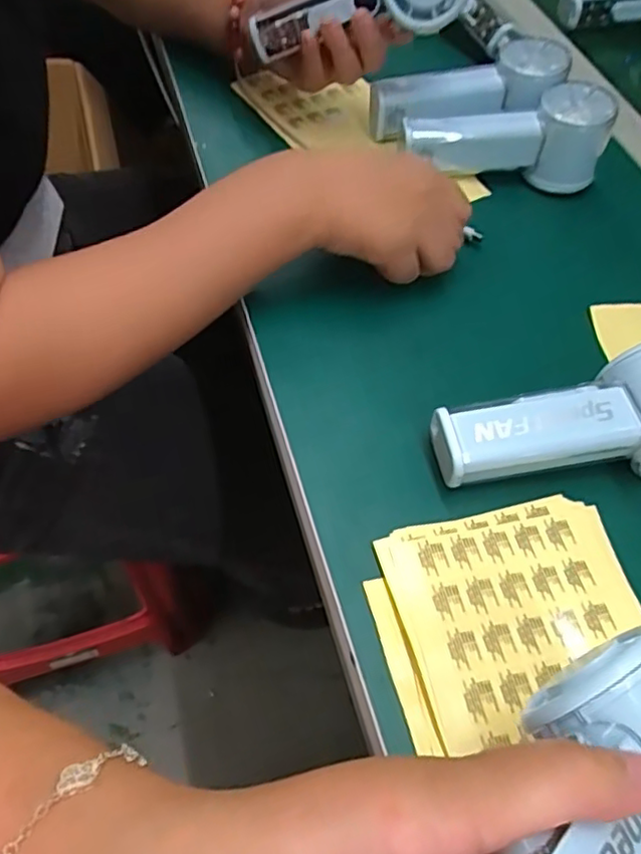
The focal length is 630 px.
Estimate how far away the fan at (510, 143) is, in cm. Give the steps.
Edge pixels: (407, 149), (616, 100)
Real size ≈ 16.0 cm
Size in the image = √((616 - 407)² + (149 - 100)²) = 215 px
Distance from the camera = focal length · real size / size in the image = 630 · 16.0 / 215 = 46.9 cm
